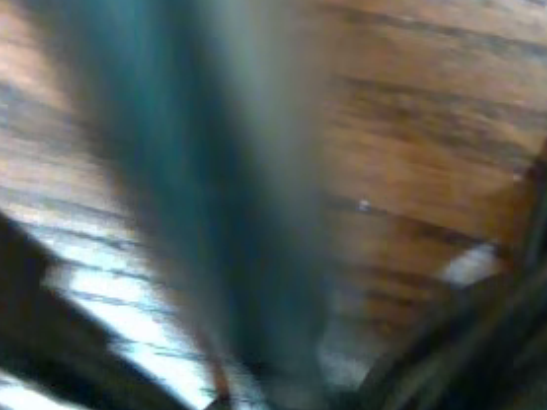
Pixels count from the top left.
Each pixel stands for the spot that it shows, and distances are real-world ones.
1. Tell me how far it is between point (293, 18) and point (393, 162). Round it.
2 cm.
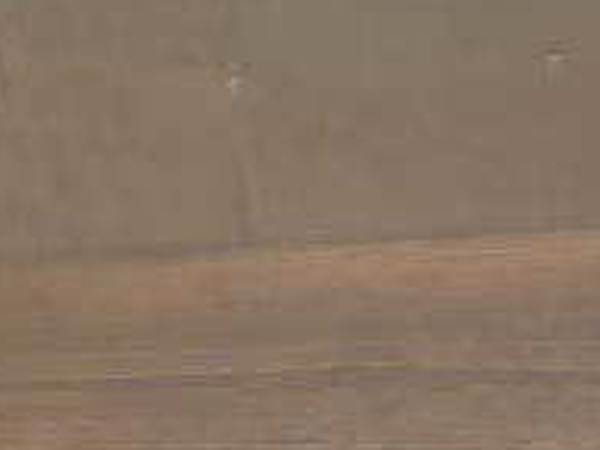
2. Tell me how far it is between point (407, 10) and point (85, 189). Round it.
24 cm.
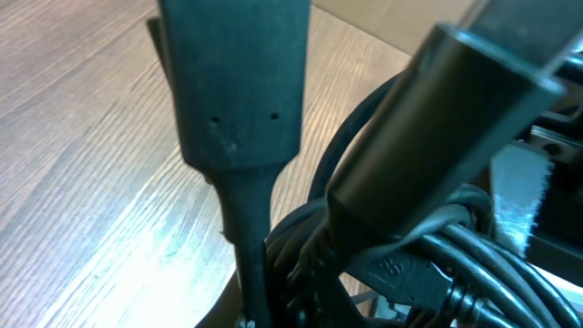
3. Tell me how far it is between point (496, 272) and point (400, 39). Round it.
77 cm.
